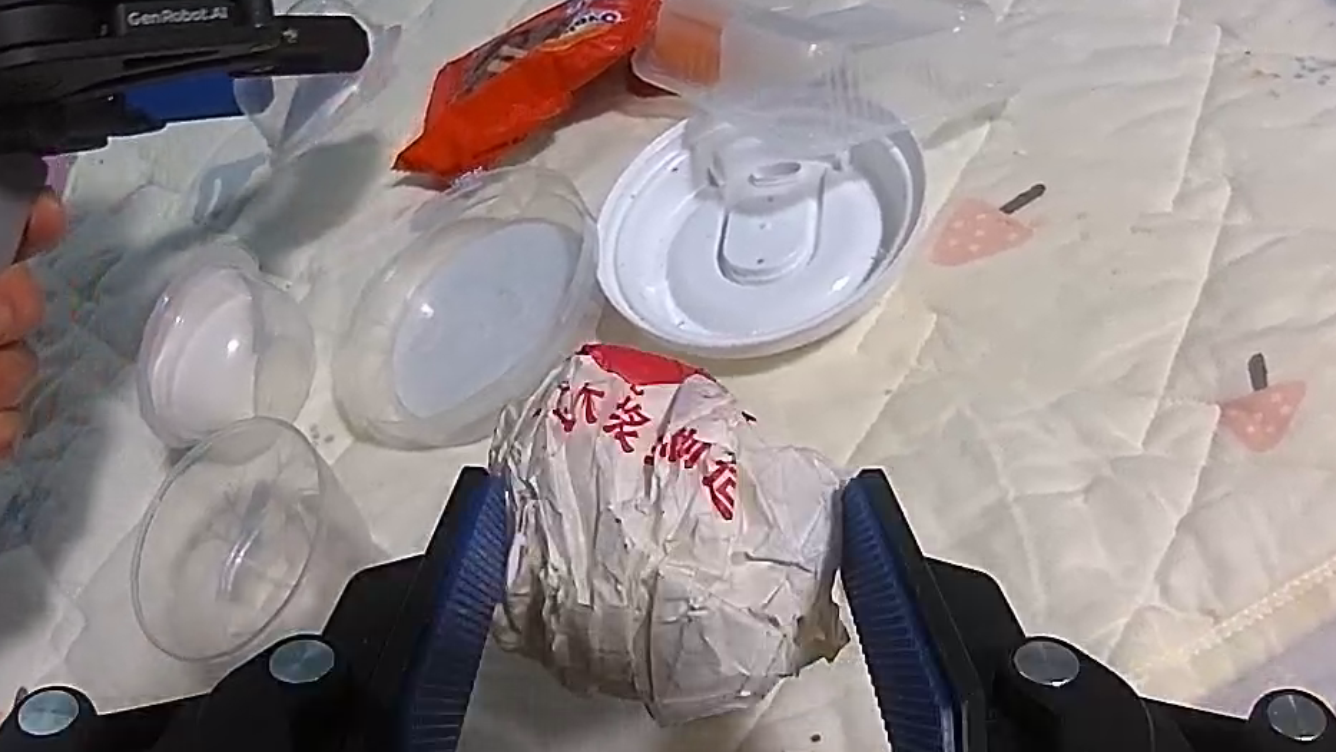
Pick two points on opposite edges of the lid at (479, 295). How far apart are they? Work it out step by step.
True size ~ 10.6 cm
Edges: (350, 422), (579, 199)
Size in the image = sqrt((579 - 350)**2 + (422 - 199)**2) = 320 px
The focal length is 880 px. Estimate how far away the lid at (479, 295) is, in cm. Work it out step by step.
Distance from the camera = focal length * true size / size in the image = 880 * 10.6 / 320 = 29.1 cm
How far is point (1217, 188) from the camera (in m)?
0.21
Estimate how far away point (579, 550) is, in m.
0.11
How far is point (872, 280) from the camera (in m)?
0.23
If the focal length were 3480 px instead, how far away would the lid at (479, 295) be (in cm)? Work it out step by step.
Distance from the camera = focal length * true size / size in the image = 3480 * 10.6 / 320 = 115.3 cm
